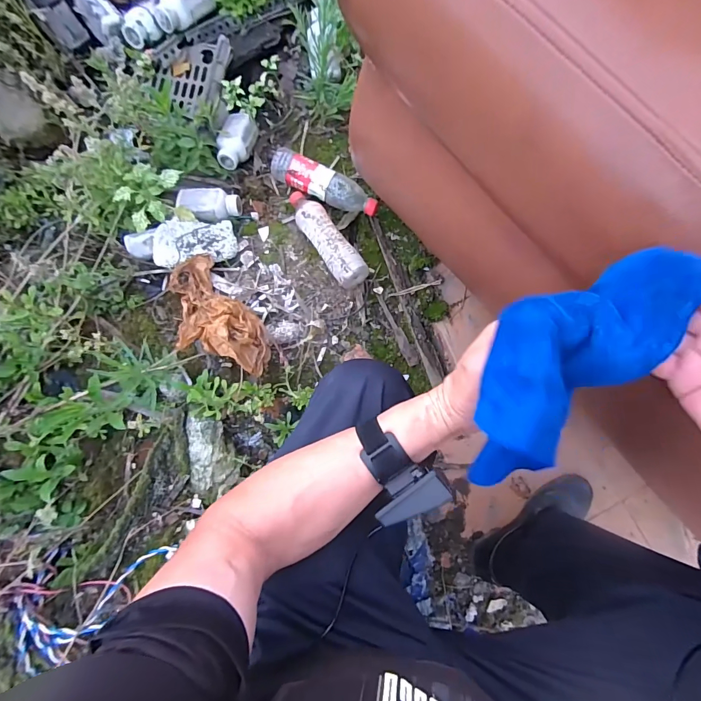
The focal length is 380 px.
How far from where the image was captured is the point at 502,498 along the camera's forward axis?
0.753 m

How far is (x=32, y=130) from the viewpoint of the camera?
77.8 cm

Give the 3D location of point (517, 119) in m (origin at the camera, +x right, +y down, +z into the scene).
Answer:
(0.139, -0.190, 0.314)

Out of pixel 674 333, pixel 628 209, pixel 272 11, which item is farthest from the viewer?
pixel 272 11

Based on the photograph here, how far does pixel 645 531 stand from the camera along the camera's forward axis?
71.4cm

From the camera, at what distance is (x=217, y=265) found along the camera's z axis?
0.774m

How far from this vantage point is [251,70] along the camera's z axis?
87.6 centimetres

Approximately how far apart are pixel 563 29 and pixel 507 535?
2.253 ft

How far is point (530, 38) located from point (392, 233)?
55.1cm

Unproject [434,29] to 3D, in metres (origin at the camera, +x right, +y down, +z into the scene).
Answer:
(0.074, -0.282, 0.340)

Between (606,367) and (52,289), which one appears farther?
(52,289)

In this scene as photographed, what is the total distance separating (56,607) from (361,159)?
846mm

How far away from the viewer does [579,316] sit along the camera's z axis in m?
0.262

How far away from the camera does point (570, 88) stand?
27.9 centimetres

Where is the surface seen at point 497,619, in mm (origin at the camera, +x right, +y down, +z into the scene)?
(286, 522, 710)

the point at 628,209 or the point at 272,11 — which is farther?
the point at 272,11

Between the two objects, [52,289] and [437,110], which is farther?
[52,289]

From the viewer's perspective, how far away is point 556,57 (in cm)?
27.5

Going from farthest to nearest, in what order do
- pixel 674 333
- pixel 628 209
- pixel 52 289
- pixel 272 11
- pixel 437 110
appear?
pixel 272 11 → pixel 52 289 → pixel 437 110 → pixel 628 209 → pixel 674 333

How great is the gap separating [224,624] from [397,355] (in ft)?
2.007

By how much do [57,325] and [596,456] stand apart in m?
1.063

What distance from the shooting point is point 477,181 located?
15.99 inches

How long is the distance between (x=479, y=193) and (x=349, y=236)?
439 mm
